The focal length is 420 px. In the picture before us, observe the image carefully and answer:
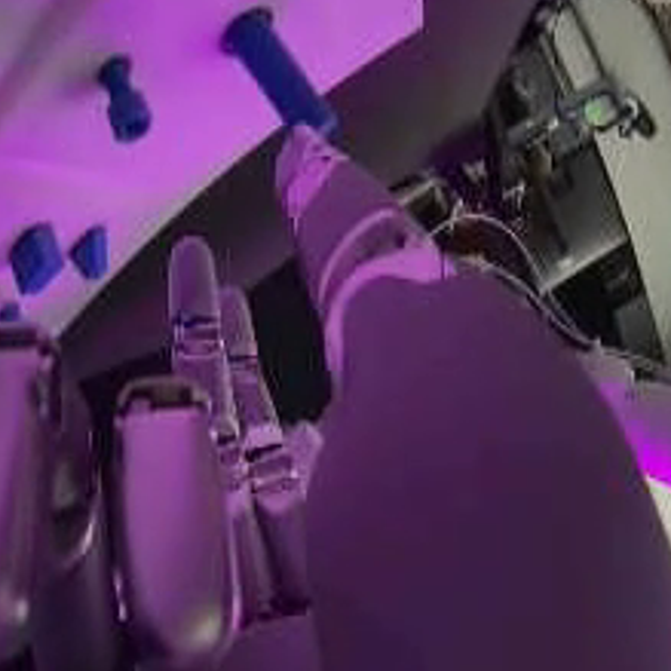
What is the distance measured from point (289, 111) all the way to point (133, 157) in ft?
0.268

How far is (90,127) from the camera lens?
0.421 feet

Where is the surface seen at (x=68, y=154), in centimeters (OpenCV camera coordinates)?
(-10.1, -5.6, 13.3)

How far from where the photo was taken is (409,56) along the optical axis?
0.829ft

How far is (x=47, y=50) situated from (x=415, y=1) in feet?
0.577

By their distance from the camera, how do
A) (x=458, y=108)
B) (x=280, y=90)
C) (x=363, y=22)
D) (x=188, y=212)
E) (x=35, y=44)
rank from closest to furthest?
(x=35, y=44), (x=280, y=90), (x=363, y=22), (x=188, y=212), (x=458, y=108)

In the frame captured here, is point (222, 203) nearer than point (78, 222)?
No

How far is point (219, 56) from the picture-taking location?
143 millimetres

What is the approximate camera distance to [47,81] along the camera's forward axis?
0.097 metres

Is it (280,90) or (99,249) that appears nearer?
(280,90)

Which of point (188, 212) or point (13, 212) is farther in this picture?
point (188, 212)

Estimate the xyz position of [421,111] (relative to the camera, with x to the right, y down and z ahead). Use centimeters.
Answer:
(8.3, -17.6, 37.8)

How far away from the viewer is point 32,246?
0.483ft

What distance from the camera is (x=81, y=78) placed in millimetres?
106

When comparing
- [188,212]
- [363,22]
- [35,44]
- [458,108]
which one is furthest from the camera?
[458,108]

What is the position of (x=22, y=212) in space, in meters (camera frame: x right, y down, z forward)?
(-0.128, -0.042, 0.138)

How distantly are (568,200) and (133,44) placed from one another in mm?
1544

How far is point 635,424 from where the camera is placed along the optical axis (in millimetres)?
390

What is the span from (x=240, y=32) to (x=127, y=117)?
4.8 centimetres

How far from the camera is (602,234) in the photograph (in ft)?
4.261

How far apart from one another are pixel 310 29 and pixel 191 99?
58 millimetres

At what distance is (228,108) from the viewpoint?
185 mm

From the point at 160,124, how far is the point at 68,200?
0.049 meters
